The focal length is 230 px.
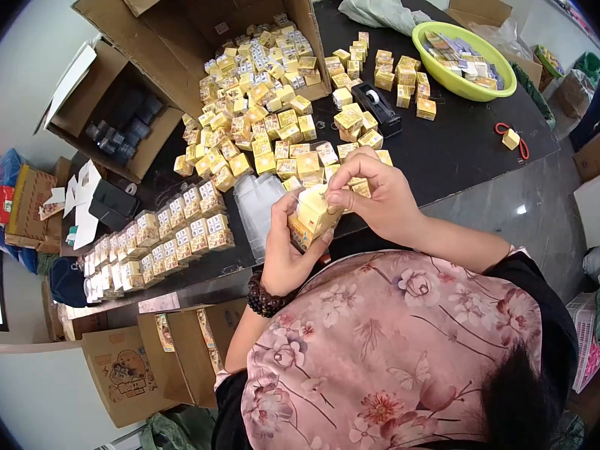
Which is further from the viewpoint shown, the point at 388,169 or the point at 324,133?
the point at 324,133

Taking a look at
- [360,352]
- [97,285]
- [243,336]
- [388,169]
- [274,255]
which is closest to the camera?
[360,352]

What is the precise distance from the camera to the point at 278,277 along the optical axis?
28.6 cm

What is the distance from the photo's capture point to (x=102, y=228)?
0.679 meters

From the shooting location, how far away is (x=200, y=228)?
53.4 centimetres

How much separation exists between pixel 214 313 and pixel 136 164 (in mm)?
643

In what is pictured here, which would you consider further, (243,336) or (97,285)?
(97,285)

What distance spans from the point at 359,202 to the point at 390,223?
42mm

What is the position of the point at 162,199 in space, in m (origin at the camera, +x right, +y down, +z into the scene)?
(-0.451, -0.086, 0.652)

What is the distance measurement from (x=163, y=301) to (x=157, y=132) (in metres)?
1.116

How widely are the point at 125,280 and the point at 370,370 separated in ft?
2.138

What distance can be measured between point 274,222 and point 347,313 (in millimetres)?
138

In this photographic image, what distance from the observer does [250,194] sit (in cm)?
53.8

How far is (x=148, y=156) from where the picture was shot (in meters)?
0.705

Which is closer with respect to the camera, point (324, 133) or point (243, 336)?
point (243, 336)

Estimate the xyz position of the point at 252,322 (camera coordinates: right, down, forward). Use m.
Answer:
(-0.070, 0.144, 0.311)

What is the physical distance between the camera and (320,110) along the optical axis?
0.590 metres

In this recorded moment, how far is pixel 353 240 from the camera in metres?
0.538

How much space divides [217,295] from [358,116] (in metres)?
1.239

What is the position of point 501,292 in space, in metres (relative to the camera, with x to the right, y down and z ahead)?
(0.210, 0.068, 0.162)

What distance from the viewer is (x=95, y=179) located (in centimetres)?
84.3

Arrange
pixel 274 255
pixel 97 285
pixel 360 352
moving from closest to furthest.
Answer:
pixel 360 352
pixel 274 255
pixel 97 285

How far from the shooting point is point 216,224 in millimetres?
528
